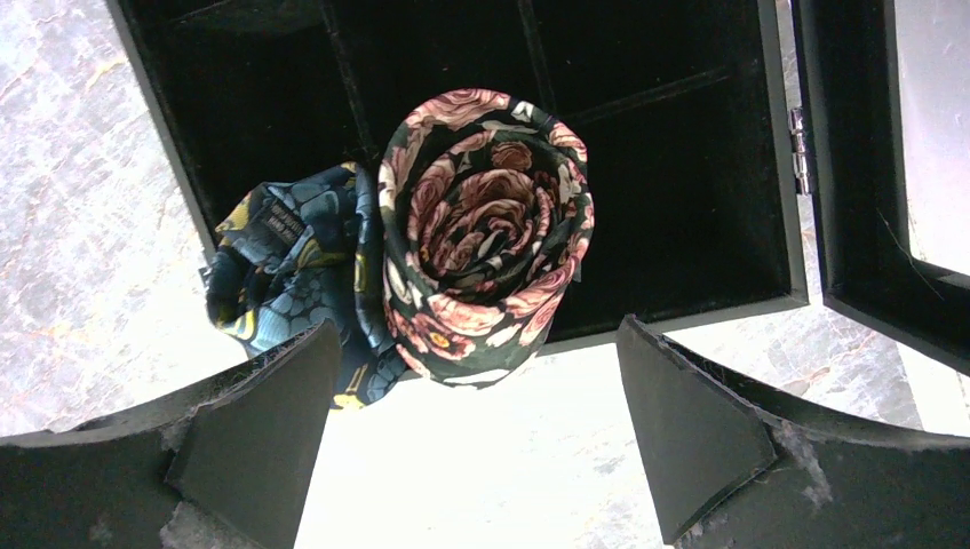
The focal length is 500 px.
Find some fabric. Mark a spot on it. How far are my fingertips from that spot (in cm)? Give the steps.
Where the fingertips would meet: pixel (477, 332), depth ~ 15.0 cm
Fabric: pixel (483, 191), depth ~ 20.6 cm
Forward = object depth - fingertip depth = 20.6 - 15.0 = 5.6 cm
Right of the fingertips ~ 0.2 cm
Down from the fingertips ~ -5.2 cm
Total distance = sqrt(forward**2 + right**2 + down**2) = sqrt(5.6**2 + 0.2**2 + (-5.2)**2) = 7.6 cm
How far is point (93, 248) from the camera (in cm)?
31.5
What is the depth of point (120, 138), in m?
0.292
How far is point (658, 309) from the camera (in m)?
0.205
